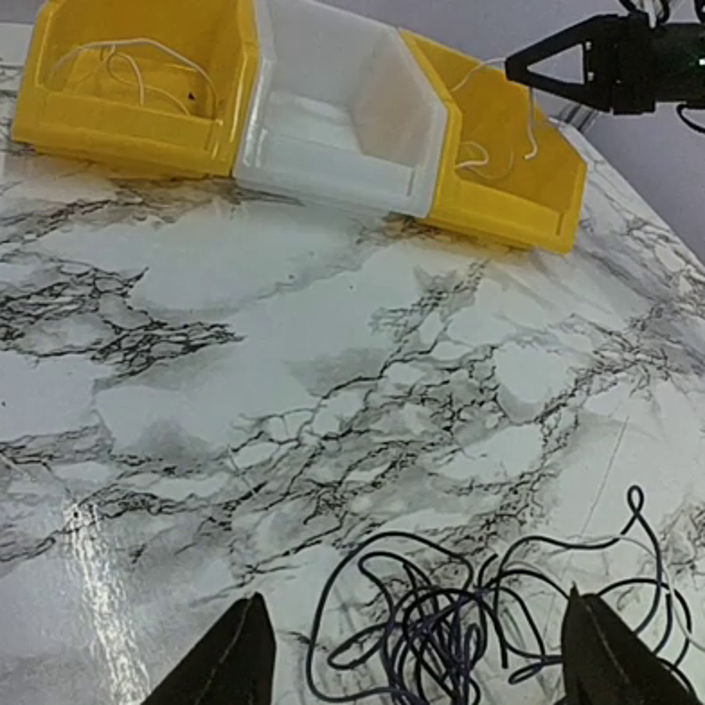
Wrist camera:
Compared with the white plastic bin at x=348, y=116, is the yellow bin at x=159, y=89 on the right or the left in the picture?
left
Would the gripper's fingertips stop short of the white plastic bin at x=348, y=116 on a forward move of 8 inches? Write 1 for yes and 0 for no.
1
